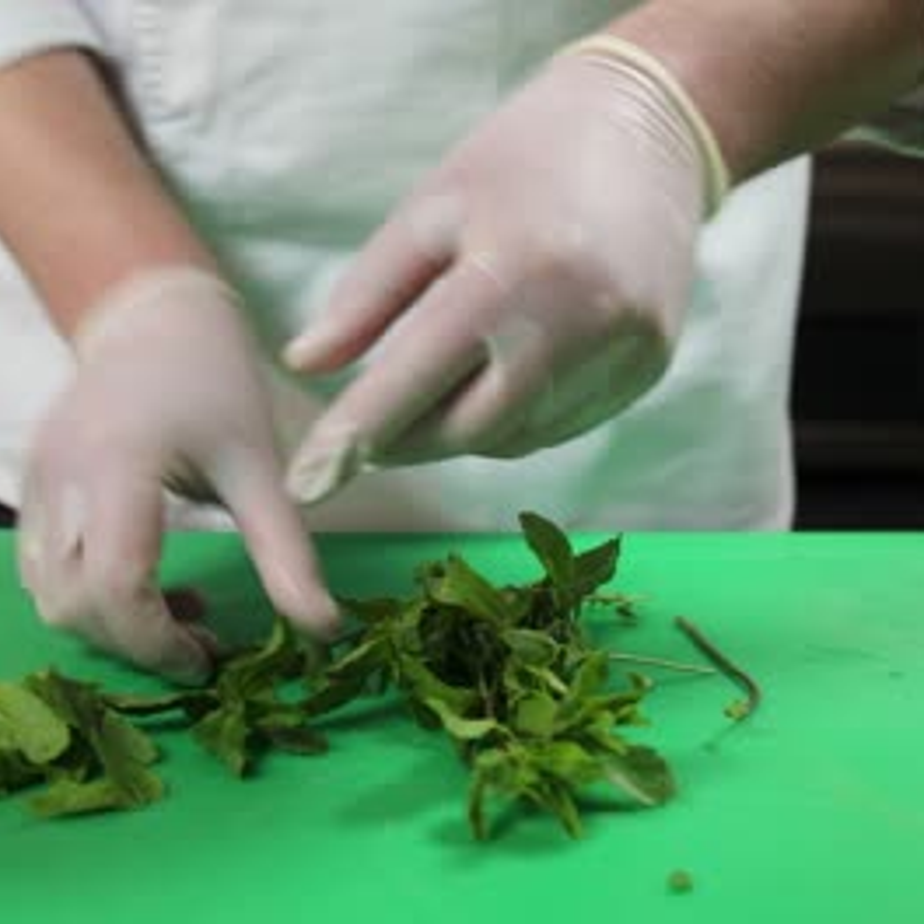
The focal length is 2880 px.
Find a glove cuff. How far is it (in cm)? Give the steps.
Location: (677, 103)
Edge pixels: (600, 33), (729, 187)
Size in pixels = √((729 - 600)² + (187 - 33)²) = 201 px
Real size ≈ 6.8 cm
Distance from the camera = focal length · real size / size in pixels = 2880 · 6.8 / 201 = 97.4 cm
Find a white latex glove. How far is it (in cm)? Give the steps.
Location: (519, 278)
Edge pixels: (309, 502), (684, 96)
Size in pixels = √((684 - 309)² + (502 - 96)²) = 553 px
Real size ≈ 18.0 cm
Distance from the camera = focal length · real size / size in pixels = 2880 · 18.0 / 553 = 93.7 cm
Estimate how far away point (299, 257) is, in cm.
115.1
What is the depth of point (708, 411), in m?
1.17
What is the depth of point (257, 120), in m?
1.14
